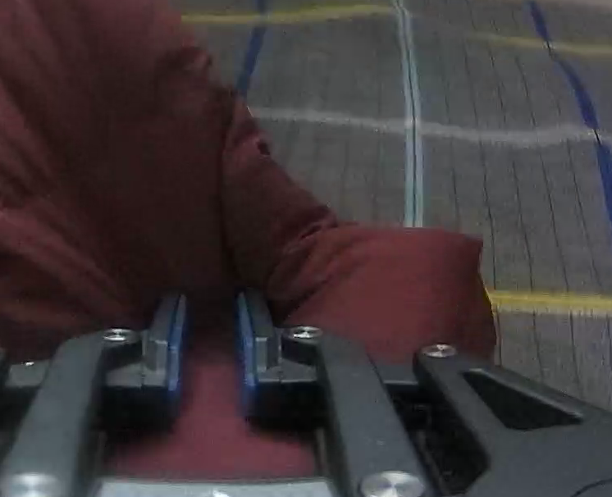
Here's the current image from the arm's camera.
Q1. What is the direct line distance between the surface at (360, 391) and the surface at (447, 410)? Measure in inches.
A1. Just about 0.5 inches.

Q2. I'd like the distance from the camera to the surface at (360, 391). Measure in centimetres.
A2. 8.5 centimetres, roughly.

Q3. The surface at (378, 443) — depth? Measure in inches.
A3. Around 2.9 inches.

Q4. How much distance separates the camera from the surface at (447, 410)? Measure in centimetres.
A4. It's about 8.5 centimetres away.

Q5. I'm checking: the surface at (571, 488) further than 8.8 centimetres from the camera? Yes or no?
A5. No.

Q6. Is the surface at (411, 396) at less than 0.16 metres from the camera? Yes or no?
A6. Yes.

